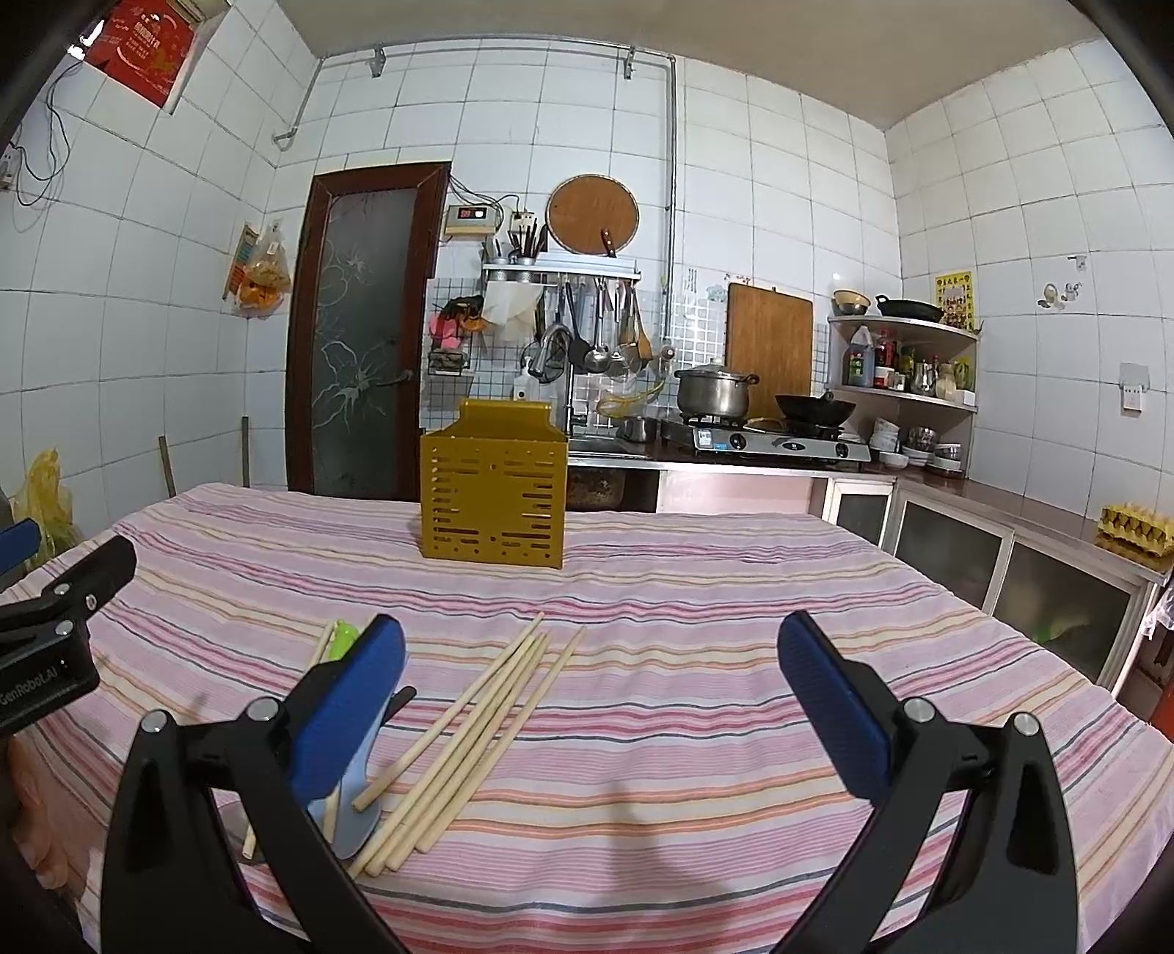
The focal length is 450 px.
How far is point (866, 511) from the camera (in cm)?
137.4
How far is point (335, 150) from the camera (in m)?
1.38
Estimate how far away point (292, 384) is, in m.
1.60
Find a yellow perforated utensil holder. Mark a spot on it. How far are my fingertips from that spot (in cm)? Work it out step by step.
Where the fingertips would meet: at (592, 607), depth ~ 12.9 cm
Yellow perforated utensil holder: at (495, 468), depth ~ 44.6 cm
Ahead = object depth - fingertip depth = 44.6 - 12.9 = 31.7 cm
Right of the fingertips ~ -9.4 cm
Down from the fingertips ~ -5.0 cm
Distance = sqrt(ahead**2 + right**2 + down**2) = sqrt(31.7**2 + (-9.4)**2 + (-5.0)**2) = 33.4 cm
